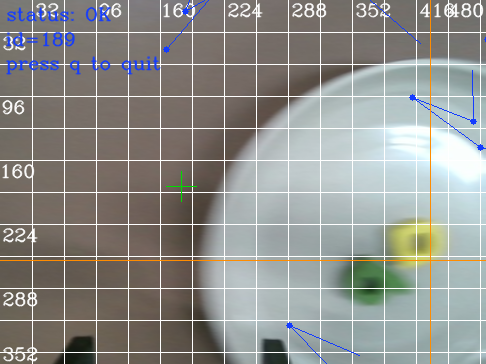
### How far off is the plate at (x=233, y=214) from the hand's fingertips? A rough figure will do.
Distance is 7 cm.

